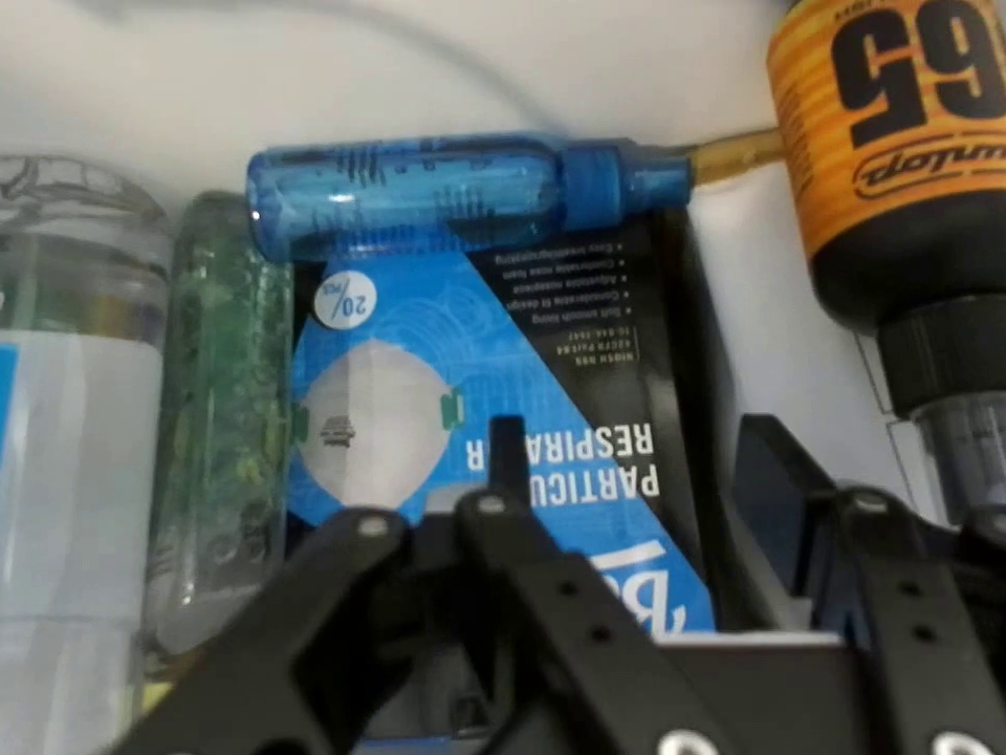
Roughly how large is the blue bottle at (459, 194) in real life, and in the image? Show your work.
Actual size ~ 12.1 cm
Edges: (251, 206), (690, 181)
Apparent size = sqrt((690 - 251)**2 + (206 - 181)**2) = 440 px
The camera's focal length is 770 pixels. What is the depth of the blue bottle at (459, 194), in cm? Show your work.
Depth = focal length * actual size / apparent size = 770 * 12.1 / 440 = 21.2 cm
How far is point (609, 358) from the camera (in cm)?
23.7
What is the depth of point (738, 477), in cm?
16.6
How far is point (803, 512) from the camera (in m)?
0.133
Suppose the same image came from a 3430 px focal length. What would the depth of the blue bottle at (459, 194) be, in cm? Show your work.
Depth = focal length * actual size / apparent size = 3430 * 12.1 / 440 = 94.3 cm
